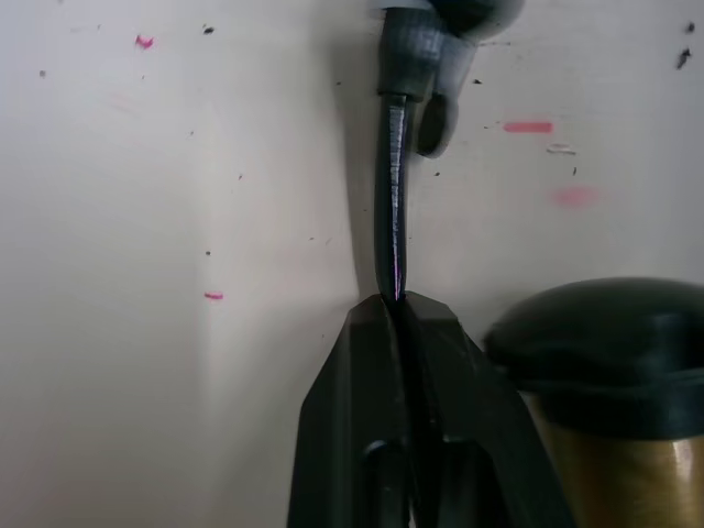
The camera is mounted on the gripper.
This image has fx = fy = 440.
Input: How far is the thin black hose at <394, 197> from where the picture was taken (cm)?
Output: 9.2
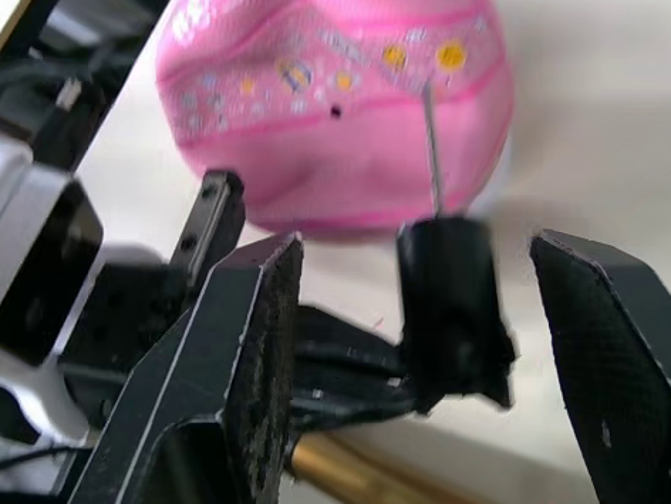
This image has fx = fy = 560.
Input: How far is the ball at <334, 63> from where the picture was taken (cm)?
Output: 24.8
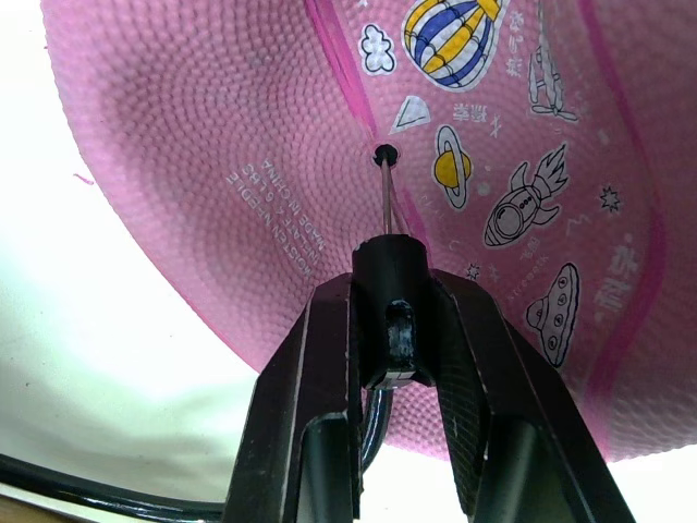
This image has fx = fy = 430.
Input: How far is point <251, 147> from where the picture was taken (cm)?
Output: 9.3
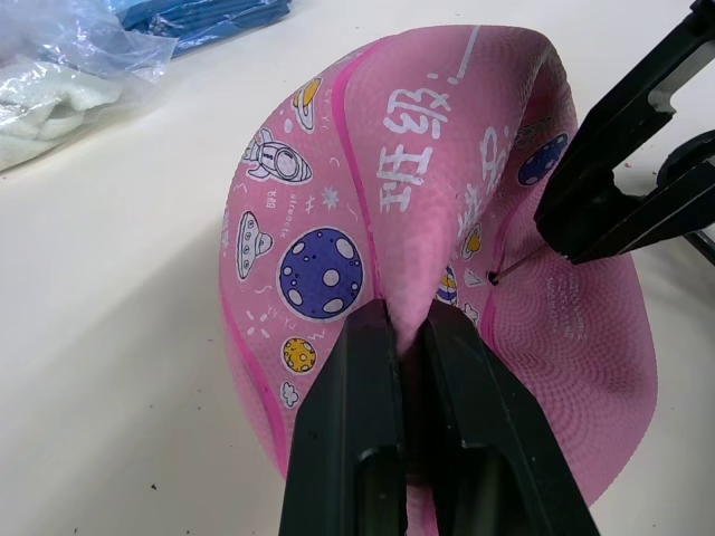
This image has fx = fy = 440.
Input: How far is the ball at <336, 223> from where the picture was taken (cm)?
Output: 11.4
